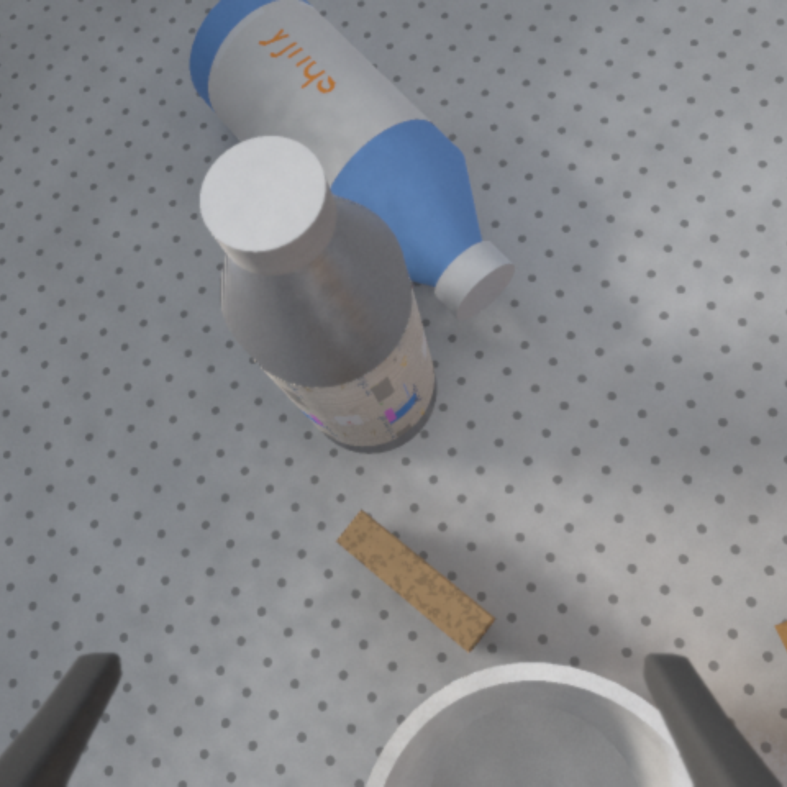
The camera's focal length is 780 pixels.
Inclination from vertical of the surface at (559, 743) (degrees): 90
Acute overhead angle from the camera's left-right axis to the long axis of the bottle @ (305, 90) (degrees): 51
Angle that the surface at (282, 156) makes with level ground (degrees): 0
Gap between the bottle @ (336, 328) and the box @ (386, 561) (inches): 1.2
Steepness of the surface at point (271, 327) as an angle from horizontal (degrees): 65
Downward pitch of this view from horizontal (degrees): 72
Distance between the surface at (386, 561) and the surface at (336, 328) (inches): 3.8
